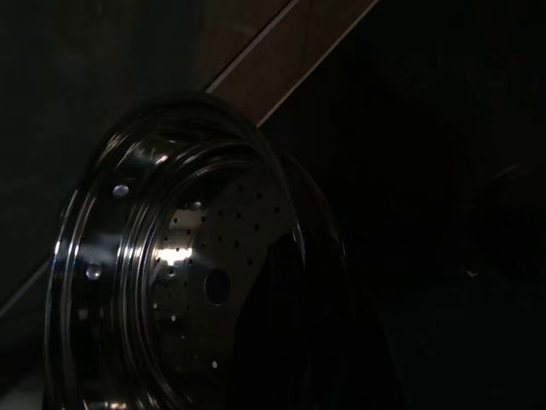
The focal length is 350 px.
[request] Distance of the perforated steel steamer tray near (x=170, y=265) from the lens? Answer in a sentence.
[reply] The depth of the perforated steel steamer tray near (x=170, y=265) is 21.1 cm.
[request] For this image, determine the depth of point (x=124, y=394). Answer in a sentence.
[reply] The camera is separated from point (x=124, y=394) by 19.0 cm.
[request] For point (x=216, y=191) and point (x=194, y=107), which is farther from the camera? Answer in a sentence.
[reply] Between point (x=216, y=191) and point (x=194, y=107), the object deeper in the scene is point (x=216, y=191).
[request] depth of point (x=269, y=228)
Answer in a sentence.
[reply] Point (x=269, y=228) has a depth from the camera of 17.3 cm.
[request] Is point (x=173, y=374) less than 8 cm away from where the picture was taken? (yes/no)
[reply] No.
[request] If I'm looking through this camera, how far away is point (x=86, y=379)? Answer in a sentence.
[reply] The z-distance from the camera to point (x=86, y=379) is 19.1 cm.
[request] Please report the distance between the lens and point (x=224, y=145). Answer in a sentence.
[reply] The camera's distance to point (x=224, y=145) comes out to 18.2 cm.
